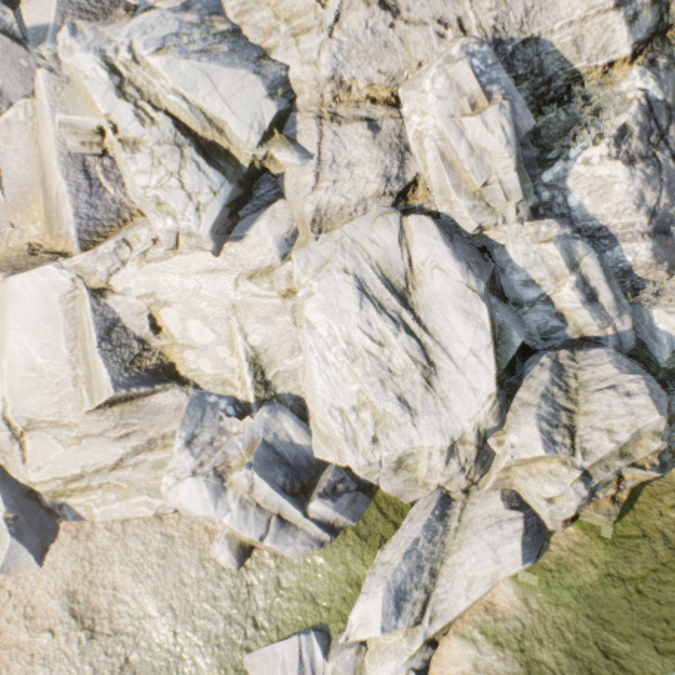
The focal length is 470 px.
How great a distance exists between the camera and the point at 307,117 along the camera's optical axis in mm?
11501

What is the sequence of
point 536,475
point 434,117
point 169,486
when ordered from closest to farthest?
point 536,475 < point 434,117 < point 169,486

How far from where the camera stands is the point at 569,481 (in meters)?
8.79

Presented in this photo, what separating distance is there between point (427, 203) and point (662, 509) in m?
8.54

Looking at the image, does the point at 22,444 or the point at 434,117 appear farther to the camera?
the point at 22,444

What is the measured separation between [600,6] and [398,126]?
516 centimetres

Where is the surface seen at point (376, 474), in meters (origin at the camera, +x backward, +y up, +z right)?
(-11.29, -3.23, 0.98)

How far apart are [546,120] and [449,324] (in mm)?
5538

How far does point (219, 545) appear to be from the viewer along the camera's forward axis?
1278 centimetres

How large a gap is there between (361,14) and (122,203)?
7833mm

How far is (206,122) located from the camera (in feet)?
38.2

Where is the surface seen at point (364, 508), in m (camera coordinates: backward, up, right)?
(-12.42, -4.41, 0.77)

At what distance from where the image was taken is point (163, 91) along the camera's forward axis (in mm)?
11468

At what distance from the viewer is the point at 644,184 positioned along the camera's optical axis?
1018 cm

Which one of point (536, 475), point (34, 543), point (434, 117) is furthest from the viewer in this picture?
point (34, 543)

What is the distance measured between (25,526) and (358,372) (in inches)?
419

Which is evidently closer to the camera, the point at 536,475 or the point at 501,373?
the point at 536,475

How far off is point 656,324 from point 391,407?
6555 millimetres

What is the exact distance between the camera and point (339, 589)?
11.7 metres

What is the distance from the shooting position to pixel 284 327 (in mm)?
12645

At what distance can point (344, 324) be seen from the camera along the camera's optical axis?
437 inches

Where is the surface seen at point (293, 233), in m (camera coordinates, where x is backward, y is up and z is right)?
(-12.30, 2.69, -1.06)

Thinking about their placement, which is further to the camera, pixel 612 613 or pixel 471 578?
pixel 471 578
